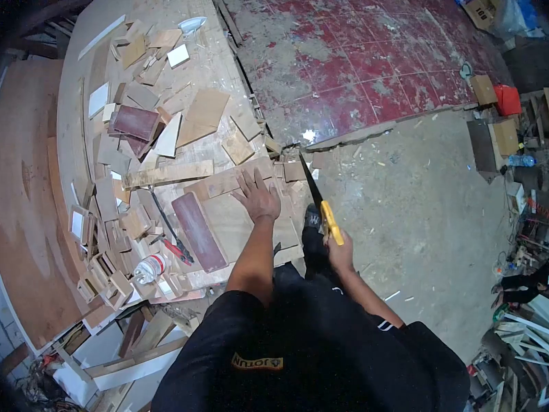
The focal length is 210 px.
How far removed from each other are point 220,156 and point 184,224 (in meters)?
0.26

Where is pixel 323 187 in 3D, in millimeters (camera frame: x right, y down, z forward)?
(318, -121, 1359)

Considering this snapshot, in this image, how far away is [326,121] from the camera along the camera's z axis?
1.18 m

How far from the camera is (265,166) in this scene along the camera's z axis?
0.65m

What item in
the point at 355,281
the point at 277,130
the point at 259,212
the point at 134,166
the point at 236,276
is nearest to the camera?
the point at 236,276

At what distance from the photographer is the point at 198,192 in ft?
2.16

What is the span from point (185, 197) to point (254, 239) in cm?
30.8

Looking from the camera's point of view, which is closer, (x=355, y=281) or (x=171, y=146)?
(x=355, y=281)

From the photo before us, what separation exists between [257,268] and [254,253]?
0.06 m

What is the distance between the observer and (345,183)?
134.1 cm

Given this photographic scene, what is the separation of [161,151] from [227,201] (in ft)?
0.99

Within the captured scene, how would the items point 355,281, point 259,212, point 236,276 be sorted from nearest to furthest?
point 236,276 < point 355,281 < point 259,212

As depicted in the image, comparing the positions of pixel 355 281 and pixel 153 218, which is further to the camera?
pixel 153 218

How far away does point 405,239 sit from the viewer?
54.59 inches

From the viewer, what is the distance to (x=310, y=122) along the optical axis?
1181mm

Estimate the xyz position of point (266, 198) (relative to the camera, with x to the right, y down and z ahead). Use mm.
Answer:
(-23, -21, 620)

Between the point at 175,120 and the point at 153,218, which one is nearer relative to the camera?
the point at 175,120

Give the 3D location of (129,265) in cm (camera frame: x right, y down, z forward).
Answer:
(-64.2, 25.0, 73.9)

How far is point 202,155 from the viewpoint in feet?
2.19

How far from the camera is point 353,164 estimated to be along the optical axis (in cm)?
132.1

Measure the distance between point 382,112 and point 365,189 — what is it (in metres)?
0.54

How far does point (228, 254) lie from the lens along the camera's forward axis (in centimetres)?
67.7

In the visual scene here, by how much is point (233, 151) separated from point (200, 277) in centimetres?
47.7
